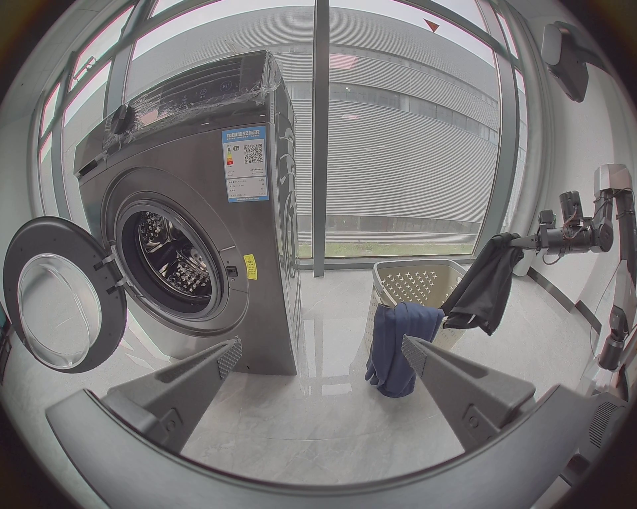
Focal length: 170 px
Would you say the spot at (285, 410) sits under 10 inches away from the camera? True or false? false
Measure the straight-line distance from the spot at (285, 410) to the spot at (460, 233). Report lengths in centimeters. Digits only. 168.3
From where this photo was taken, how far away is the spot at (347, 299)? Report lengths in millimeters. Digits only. 926
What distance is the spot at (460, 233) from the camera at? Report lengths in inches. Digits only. 47.9
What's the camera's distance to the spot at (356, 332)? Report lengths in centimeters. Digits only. 72.8
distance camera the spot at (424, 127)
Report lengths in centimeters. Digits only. 83.5
